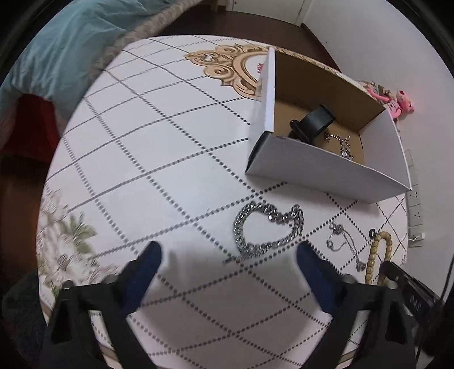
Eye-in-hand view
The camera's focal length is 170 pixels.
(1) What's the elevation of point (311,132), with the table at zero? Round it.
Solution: Around 0.04 meters.
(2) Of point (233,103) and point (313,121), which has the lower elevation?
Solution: Point (233,103).
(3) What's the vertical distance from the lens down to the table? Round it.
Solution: Around 0.15 meters.
